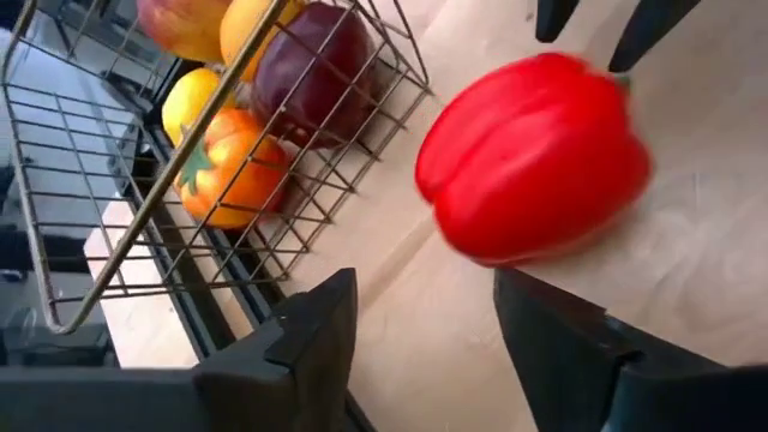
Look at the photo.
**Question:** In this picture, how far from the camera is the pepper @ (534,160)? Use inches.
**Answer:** Maybe 5.0 in.

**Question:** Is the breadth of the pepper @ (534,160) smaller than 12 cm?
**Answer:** yes

